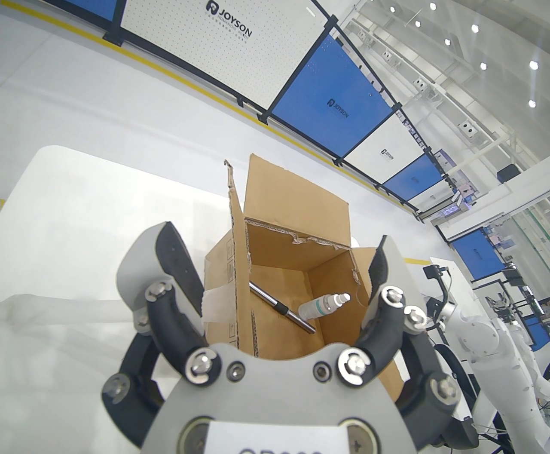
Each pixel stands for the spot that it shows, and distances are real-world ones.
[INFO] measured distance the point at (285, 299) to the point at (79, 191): 0.461 m
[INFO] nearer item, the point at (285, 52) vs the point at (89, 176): the point at (89, 176)
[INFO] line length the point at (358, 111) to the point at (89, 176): 2.860 m
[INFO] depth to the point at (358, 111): 2.517 m
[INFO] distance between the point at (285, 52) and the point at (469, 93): 7.087 m
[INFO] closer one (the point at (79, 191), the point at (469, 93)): the point at (79, 191)
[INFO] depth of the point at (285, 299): 0.498 m
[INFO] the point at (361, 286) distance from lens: 0.468 m
